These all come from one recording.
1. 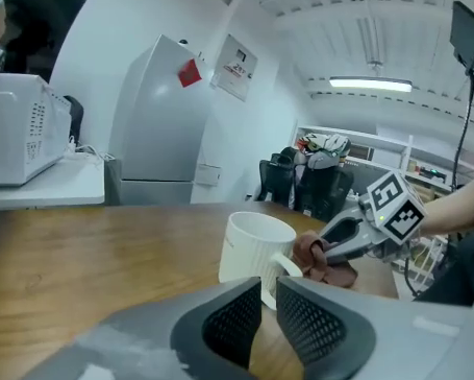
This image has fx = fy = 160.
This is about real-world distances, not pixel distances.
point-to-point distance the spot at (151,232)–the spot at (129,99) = 92.0cm
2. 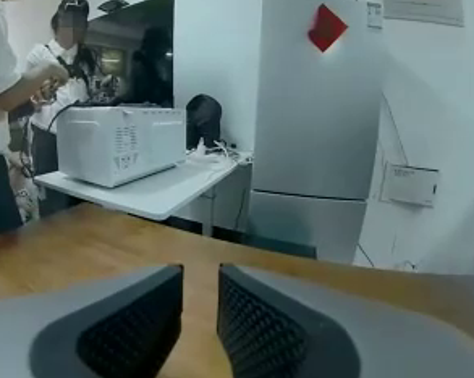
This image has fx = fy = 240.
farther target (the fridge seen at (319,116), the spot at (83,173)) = the fridge seen at (319,116)
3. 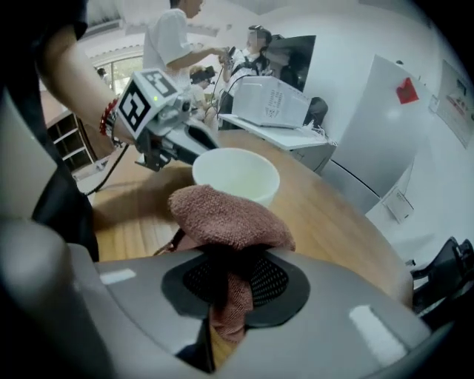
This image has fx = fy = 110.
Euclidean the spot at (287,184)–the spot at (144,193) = 32.7cm
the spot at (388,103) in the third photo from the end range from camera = 207.4cm
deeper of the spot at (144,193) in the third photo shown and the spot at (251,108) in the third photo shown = the spot at (251,108) in the third photo shown
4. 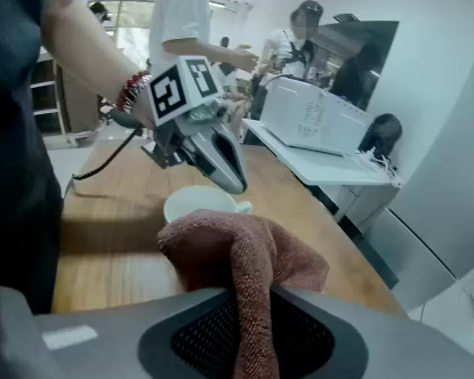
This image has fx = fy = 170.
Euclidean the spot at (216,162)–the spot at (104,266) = 22.6cm
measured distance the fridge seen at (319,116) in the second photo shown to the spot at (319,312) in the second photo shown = 99.3cm
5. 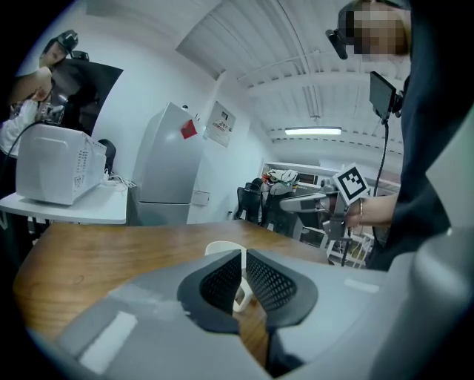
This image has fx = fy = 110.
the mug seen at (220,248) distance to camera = 23.0cm
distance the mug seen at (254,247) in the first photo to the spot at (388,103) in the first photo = 395.7cm
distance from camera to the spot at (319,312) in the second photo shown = 7.7cm
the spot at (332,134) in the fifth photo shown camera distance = 234.7cm
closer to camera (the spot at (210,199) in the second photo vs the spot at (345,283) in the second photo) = the spot at (345,283) in the second photo
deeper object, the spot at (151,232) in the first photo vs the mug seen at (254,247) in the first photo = the spot at (151,232) in the first photo
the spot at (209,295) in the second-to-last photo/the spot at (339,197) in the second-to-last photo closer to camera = the spot at (209,295) in the second-to-last photo
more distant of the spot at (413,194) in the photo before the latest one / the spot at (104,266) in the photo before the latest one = the spot at (413,194) in the photo before the latest one
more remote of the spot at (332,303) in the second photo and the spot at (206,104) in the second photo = the spot at (206,104) in the second photo
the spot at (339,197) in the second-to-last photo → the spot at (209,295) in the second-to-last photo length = 165.1cm
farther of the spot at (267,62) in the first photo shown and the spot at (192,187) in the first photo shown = the spot at (267,62) in the first photo shown
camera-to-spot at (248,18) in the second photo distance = 132.7cm
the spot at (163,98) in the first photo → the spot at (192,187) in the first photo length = 64.2cm
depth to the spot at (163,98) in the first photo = 84.5cm
